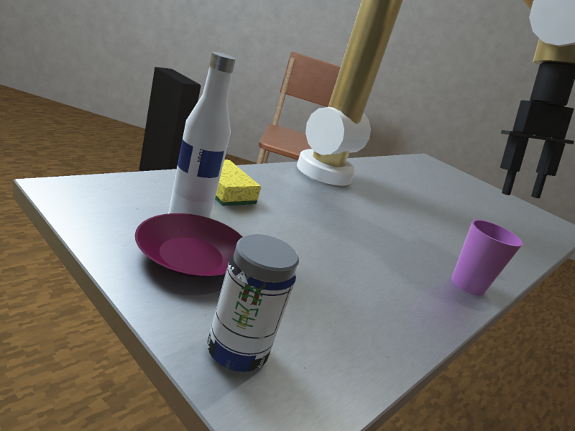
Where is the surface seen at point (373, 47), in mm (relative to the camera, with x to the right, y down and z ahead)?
(163, -320, 848)

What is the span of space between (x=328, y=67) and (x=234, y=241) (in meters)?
1.907

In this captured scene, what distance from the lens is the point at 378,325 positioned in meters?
0.543

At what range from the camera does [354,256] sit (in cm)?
68.6

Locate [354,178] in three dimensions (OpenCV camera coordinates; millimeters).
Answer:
(155, -86, 1033)

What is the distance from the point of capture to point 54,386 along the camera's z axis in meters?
1.194

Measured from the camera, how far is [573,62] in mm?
655

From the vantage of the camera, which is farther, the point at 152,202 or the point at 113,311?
the point at 152,202

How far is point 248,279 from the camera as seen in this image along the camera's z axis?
371 millimetres

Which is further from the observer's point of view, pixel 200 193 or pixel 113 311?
pixel 200 193

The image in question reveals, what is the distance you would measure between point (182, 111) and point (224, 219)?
1581 mm

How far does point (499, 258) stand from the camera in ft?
2.128

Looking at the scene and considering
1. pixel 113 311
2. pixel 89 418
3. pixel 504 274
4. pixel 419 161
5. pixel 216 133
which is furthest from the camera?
pixel 419 161

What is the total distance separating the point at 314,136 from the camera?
36.67 inches

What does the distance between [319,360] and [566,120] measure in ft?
1.852

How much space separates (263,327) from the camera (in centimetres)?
38.9

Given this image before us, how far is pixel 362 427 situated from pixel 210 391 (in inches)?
5.46
